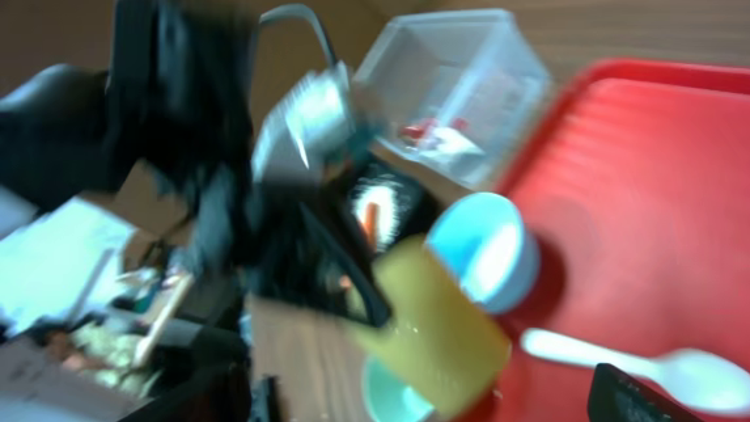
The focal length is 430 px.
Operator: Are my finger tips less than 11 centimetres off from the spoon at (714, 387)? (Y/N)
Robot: N
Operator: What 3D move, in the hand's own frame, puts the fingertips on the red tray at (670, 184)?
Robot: 19.5 centimetres to the right; 3.4 centimetres down; 23.9 centimetres forward
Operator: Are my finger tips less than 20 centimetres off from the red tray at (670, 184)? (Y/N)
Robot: N
